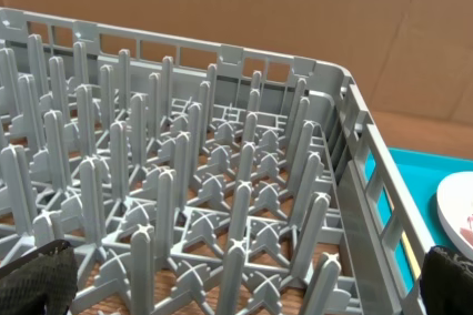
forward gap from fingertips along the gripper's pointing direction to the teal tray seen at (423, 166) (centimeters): 32.7
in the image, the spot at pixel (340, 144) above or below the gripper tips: above
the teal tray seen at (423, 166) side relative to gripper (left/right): right
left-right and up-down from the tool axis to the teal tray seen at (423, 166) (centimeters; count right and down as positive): 22.3, 17.1
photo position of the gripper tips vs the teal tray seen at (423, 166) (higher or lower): lower
